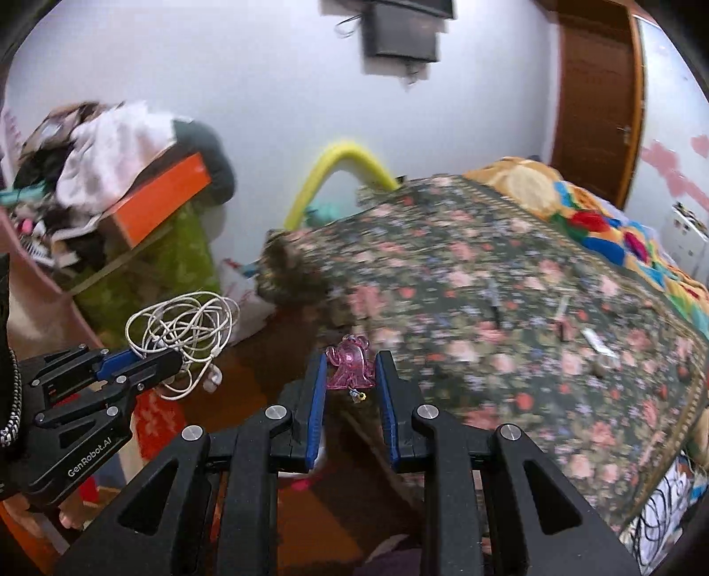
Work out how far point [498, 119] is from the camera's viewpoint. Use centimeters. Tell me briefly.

The camera sees point [498, 119] at a depth of 143.7 cm.

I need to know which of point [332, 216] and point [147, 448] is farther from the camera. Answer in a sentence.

Of point [332, 216] and point [147, 448], the more remote from the camera is point [332, 216].

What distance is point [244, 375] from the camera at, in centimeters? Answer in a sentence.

In this image, the depth of point [244, 375] is roughly 88.5 cm.

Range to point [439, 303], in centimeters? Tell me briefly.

The distance between the lens and point [439, 303] is 44.3 cm.

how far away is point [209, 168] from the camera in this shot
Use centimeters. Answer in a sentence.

In this image, the depth of point [209, 168] is roughly 70.0 cm.

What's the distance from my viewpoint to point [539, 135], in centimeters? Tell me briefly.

The picture puts point [539, 135] at a depth of 178.8 cm.

